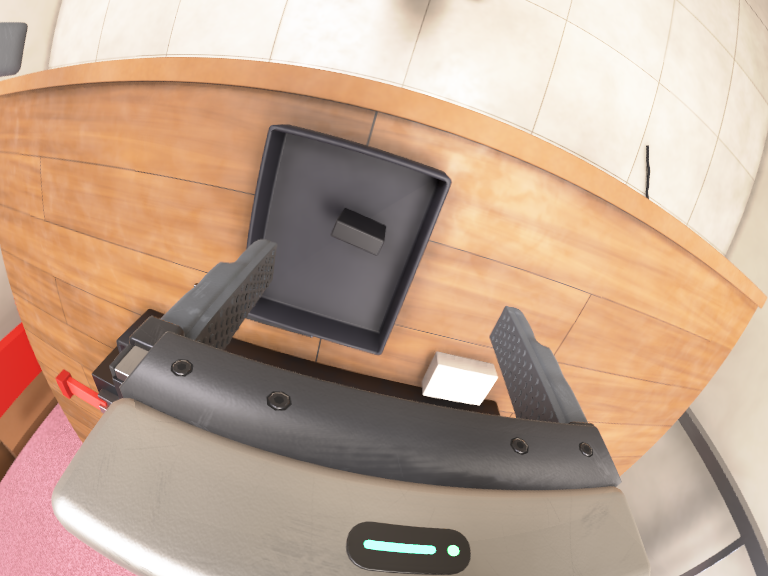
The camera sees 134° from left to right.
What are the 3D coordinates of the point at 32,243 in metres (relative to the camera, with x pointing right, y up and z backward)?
(-0.705, 0.089, -0.384)

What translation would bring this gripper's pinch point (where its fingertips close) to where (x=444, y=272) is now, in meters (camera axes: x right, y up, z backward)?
(0.068, 0.020, -0.230)

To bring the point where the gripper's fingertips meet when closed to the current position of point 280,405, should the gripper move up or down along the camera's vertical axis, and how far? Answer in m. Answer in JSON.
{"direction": "down", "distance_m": 0.019}

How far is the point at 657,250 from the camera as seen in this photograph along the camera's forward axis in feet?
1.141

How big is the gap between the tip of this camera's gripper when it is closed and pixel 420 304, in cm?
25.6

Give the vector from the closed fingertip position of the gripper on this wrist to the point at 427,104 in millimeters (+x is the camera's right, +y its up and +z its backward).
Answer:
(39, 180, -131)

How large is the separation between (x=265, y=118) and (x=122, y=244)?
0.979ft

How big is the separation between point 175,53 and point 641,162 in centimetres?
179.2

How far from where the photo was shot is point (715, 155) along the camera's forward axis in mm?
843

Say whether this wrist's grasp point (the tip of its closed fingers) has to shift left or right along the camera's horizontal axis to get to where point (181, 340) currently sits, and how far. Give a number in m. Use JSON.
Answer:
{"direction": "left", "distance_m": 0.046}

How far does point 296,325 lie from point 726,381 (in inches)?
73.51

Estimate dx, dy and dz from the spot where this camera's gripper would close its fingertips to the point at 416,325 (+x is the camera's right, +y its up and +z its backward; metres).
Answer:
(0.039, -0.046, -0.267)

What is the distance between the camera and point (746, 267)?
90.6 centimetres

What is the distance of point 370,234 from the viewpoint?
0.308 metres

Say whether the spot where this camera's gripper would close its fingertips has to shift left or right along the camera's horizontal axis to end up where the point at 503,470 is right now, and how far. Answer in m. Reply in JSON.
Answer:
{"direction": "right", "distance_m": 0.020}

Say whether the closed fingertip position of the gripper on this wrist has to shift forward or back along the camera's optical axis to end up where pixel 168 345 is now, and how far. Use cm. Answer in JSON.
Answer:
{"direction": "back", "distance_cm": 9.5}

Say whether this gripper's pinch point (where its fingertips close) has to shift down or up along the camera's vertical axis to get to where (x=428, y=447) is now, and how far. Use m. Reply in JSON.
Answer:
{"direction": "down", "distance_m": 0.028}

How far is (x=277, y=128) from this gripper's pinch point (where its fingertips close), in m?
0.216

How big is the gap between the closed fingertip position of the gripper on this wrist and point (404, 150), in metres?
0.220

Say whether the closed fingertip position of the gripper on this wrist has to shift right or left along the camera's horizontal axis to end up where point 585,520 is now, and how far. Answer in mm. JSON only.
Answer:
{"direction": "right", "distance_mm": 37}
